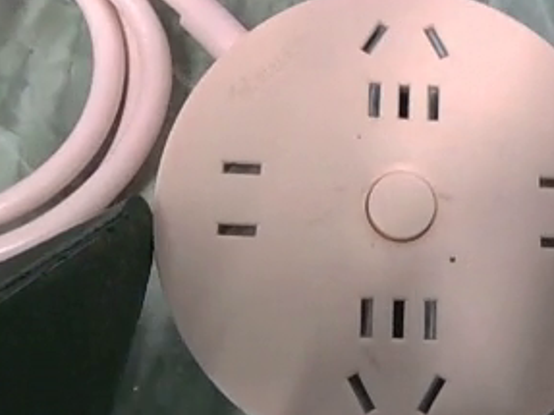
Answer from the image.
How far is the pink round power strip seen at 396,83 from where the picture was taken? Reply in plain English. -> The pink round power strip seen at 396,83 appears at a camera distance of 167 mm.
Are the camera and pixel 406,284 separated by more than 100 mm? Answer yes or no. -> yes
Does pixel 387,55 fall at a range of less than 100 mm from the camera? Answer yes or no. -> no
